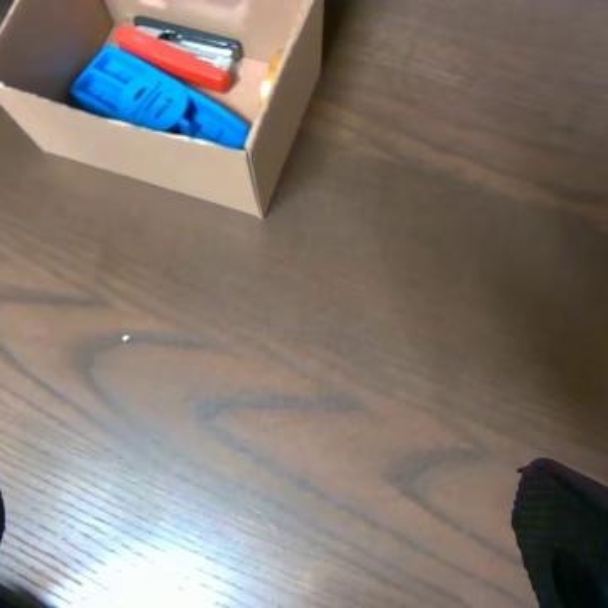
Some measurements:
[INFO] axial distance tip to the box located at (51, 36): 37.6 cm
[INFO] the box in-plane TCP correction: Left 15.1 cm and up 8.3 cm
